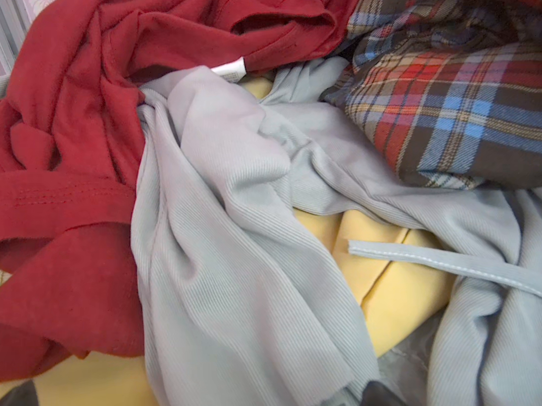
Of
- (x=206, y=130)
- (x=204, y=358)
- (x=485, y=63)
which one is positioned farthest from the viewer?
(x=485, y=63)

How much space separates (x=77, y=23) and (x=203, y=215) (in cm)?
14.3

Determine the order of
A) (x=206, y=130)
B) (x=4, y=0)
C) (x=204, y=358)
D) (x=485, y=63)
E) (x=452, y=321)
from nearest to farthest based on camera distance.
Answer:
(x=204, y=358), (x=206, y=130), (x=452, y=321), (x=485, y=63), (x=4, y=0)

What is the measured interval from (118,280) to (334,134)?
16.5 cm

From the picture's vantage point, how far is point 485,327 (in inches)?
6.51

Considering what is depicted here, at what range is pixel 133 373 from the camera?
13.7 centimetres

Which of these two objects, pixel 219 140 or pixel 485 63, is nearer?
pixel 219 140

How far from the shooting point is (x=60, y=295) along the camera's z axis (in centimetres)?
12.2

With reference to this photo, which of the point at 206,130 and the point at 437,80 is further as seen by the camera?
the point at 437,80

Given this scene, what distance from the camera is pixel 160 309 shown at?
0.126 meters

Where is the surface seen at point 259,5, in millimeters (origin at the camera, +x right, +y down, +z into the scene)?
(-10, -123, 228)

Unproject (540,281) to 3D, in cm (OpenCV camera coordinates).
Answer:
(10.8, 3.1, 16.6)

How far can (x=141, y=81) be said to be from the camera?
23.4cm

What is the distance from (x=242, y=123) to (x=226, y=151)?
0.61 inches

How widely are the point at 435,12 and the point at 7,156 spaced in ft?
0.943

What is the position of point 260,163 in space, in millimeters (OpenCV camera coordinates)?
(-5, -14, 128)

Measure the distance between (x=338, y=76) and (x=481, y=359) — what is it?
0.208m

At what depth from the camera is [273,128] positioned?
0.231 meters

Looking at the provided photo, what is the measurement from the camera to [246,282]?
0.127m

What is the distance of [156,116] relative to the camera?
17.2cm

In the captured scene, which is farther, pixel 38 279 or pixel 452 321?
pixel 452 321

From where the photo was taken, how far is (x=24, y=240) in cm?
13.0

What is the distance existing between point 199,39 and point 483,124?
163 millimetres
